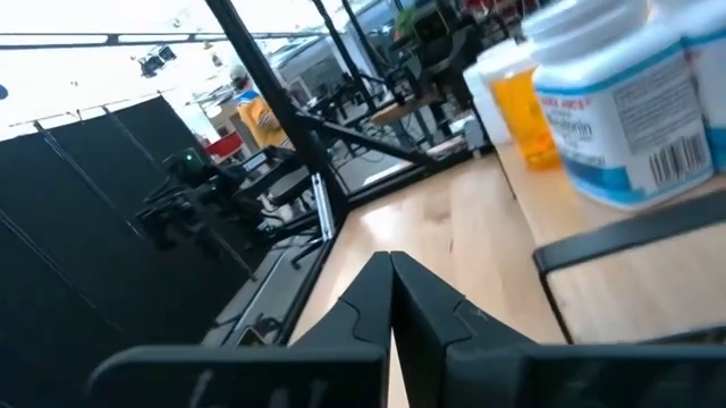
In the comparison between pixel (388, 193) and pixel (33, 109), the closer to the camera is pixel (388, 193).
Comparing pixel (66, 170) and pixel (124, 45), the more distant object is pixel (124, 45).
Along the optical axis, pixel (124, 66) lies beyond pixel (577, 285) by 10.4 feet.
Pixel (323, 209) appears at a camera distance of 2.5 feet.
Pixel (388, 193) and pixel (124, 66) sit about 11.6 feet from each other.
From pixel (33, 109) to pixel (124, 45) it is 3.6 feet.
